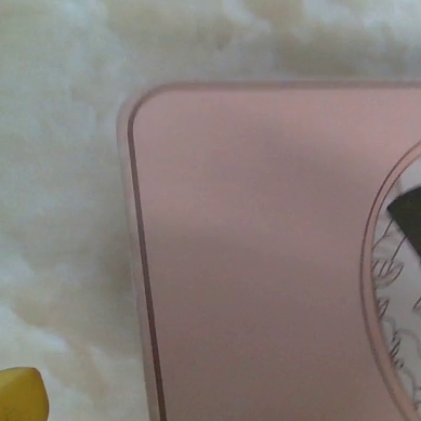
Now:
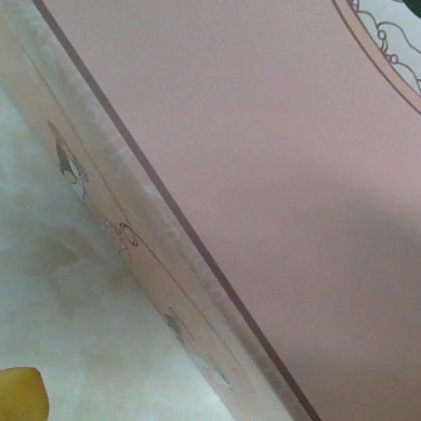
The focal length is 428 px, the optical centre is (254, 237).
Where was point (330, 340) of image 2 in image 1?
out of view
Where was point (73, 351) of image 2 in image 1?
out of view
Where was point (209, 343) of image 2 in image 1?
out of view
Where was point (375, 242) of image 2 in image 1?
out of view
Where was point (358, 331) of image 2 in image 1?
out of view
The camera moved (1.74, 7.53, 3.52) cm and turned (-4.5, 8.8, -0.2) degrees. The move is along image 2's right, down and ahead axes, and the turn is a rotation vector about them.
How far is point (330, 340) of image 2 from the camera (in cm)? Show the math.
Same point in image 1: out of view, so can't triangulate
Estimated depth ≈ 8.8 cm
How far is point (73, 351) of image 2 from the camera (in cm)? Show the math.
Same point in image 1: out of view, so can't triangulate
Estimated depth ≈ 14.1 cm
